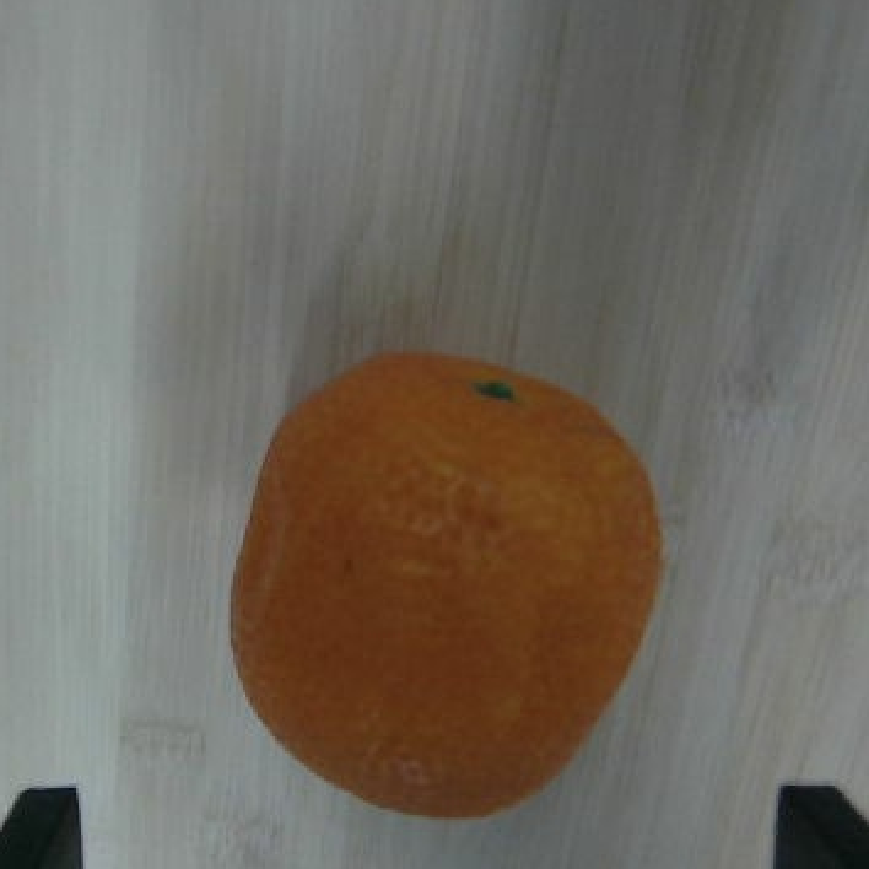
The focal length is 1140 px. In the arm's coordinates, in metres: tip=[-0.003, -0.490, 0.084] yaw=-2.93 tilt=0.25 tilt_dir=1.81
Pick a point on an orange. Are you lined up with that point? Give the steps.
Orange: pixel (452, 556)
Going straight down, the gripper lands at: (415, 781)
Error right in the picture ≈ 0.005 m
Error up in the picture ≈ 0.035 m
Picture right, in the arm's axes = (cos(yaw), sin(yaw)) = (cos(-2.93), sin(-2.93)) = (-0.978, -0.210)
Picture up, in the arm's axes = (-sin(yaw), cos(yaw)) = (0.210, -0.978)
Move = error right · picture right + error up · picture up = 0.005 · (-0.978, -0.210) + 0.035 · (0.210, -0.978) = (0.002, -0.035) m
Goal = tip + move = (-0.003, -0.490) + (0.002, -0.035) = (-0.001, -0.525) m
Distance to move = √(0.002² + (-0.035)²) = 0.035 m
Lined up (within 0.02 m)? 0.035 ≥ 0.02, so no
